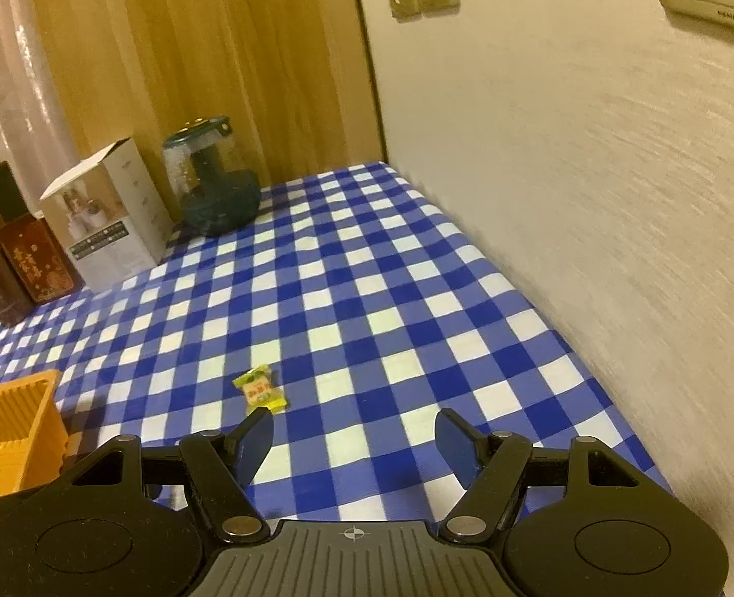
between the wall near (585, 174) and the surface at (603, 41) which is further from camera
the wall near (585, 174)

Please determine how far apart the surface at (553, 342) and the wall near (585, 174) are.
~13.6 centimetres

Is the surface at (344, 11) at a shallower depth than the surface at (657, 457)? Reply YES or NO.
NO

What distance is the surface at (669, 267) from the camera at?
~16.2 centimetres

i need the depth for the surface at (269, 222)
~53.5 centimetres

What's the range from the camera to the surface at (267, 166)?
~60.9 centimetres

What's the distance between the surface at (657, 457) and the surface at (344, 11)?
~67.2 centimetres

